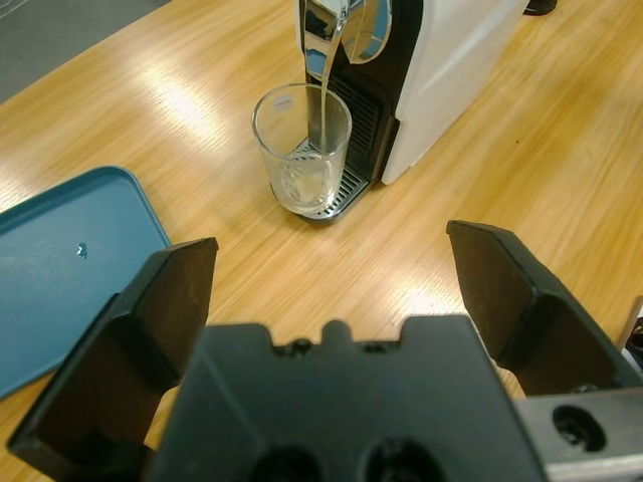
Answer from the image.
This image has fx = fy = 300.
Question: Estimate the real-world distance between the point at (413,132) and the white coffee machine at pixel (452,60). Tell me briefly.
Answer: Roughly 59 mm.

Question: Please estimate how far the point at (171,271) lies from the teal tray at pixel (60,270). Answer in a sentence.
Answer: They're about 280 mm apart.

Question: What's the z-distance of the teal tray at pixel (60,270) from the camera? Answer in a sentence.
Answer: I'd say 277 mm.

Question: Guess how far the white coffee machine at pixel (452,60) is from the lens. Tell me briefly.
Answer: Roughly 213 mm from the viewpoint.

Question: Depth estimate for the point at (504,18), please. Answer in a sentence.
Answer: It's about 233 mm away.

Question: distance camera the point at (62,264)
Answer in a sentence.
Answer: I'd say 279 mm.

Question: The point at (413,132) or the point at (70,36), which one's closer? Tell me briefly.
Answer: Looks like the point at (413,132).

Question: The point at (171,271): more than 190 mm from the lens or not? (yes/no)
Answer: no

